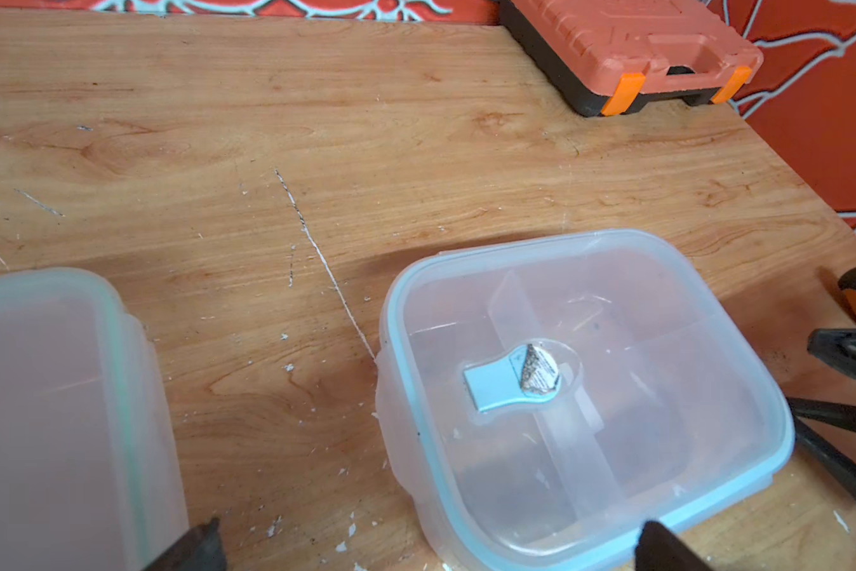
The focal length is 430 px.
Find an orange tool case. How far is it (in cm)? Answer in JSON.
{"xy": [620, 36], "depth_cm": 43.0}
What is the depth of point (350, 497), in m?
0.212
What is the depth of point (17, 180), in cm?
25.6
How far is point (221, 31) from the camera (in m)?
0.376
